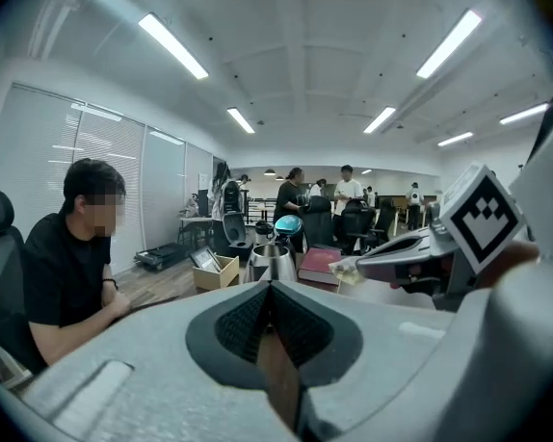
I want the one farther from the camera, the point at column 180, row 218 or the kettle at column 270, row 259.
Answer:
point at column 180, row 218
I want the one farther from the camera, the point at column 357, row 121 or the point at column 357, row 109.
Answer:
point at column 357, row 121
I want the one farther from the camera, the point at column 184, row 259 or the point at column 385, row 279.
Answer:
point at column 184, row 259
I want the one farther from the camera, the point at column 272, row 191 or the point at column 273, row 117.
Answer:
point at column 272, row 191
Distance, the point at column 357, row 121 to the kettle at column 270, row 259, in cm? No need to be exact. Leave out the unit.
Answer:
529
